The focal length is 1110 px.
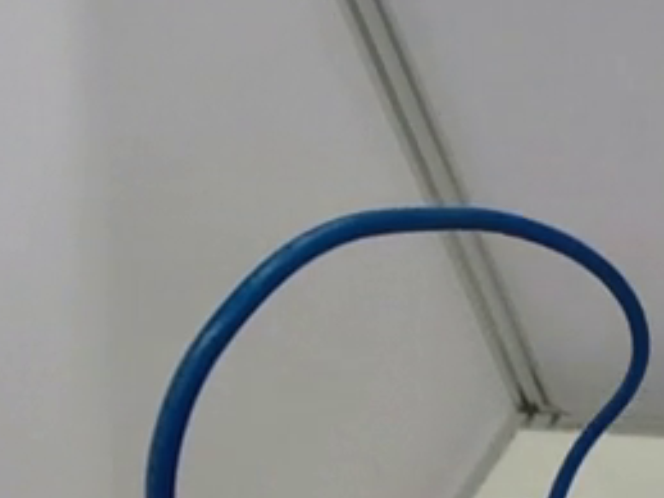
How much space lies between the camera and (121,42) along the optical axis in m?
0.83

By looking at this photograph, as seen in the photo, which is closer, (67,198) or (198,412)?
(67,198)

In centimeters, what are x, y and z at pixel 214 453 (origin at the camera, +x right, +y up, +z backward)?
(-8.6, -15.4, -85.5)

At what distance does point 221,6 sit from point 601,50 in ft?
0.96

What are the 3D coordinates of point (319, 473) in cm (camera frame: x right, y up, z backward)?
(-1.0, -18.8, -93.5)

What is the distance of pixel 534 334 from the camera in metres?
1.11

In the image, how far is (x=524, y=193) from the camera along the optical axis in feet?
3.32

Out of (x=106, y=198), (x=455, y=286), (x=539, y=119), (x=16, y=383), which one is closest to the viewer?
(x=16, y=383)

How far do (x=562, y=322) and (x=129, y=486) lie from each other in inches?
18.34

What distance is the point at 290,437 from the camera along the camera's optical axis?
915 millimetres

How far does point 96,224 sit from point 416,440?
1.237ft

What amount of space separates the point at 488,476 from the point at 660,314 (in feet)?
0.76

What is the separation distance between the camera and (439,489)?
1.05 m

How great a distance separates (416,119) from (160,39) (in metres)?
0.26

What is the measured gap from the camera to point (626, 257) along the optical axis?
98.4 centimetres

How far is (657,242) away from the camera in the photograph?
95.7 cm

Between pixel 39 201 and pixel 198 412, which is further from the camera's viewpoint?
pixel 198 412

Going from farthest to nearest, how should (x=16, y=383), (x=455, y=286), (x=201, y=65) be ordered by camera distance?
(x=455, y=286), (x=201, y=65), (x=16, y=383)

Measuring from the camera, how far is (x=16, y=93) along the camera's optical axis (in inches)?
30.09

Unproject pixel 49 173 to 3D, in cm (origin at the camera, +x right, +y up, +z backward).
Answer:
(-17.6, 4.6, -77.6)

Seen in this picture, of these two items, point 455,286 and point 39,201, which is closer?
point 39,201

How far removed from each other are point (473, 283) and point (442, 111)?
177mm

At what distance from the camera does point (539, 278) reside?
1.06 m
